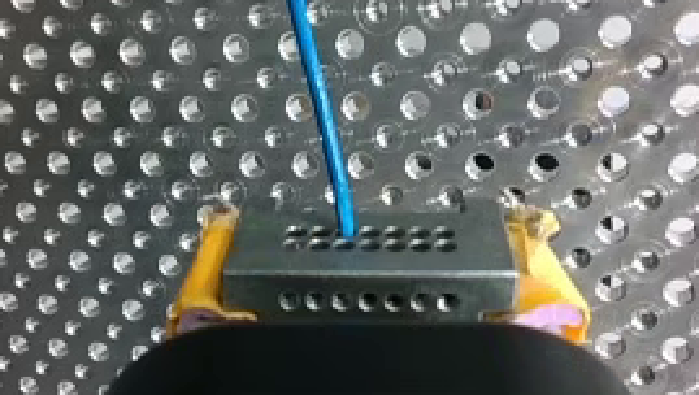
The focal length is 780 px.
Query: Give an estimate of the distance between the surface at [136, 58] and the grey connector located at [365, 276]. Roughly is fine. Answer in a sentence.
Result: The distance of the surface at [136, 58] from the grey connector located at [365, 276] is about 19 cm.
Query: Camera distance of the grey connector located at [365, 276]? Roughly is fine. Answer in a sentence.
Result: From where the picture was taken, the grey connector located at [365, 276] is about 11 cm away.
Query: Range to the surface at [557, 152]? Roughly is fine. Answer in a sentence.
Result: The range from the camera to the surface at [557, 152] is 24 cm.
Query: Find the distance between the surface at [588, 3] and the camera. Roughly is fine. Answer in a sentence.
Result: The surface at [588, 3] is at a depth of 22 cm.
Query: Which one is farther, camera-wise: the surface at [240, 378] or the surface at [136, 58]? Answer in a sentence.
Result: Comparing the surface at [136, 58] and the surface at [240, 378], the more distant object is the surface at [136, 58].
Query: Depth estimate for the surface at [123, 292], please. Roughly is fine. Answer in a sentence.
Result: The camera is separated from the surface at [123, 292] by 31 cm.
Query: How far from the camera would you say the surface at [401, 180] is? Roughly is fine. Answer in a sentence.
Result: The distance between the lens and the surface at [401, 180] is 26 cm.
